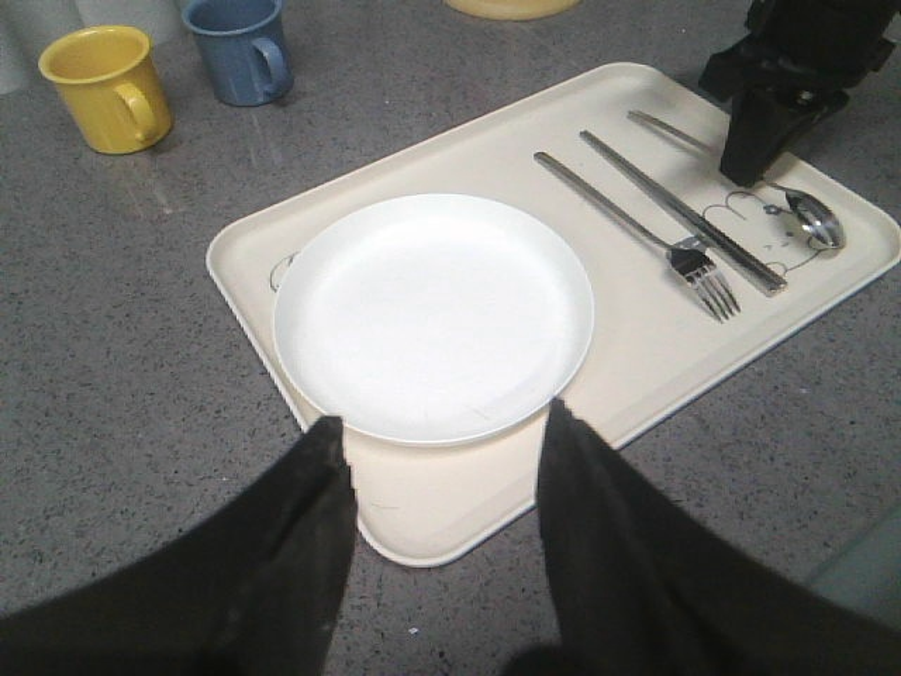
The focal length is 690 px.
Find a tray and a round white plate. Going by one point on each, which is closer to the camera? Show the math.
Tray: pixel (430, 500), depth ~ 33.9 cm
Round white plate: pixel (437, 313), depth ~ 41.1 cm
Comparison: 33.9 < 41.1
Closer: tray
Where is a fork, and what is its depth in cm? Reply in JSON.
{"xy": [690, 261], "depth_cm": 41.3}
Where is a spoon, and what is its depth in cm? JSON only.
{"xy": [821, 224], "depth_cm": 43.5}
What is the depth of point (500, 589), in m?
0.312
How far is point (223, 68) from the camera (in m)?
0.538
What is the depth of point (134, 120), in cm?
50.6
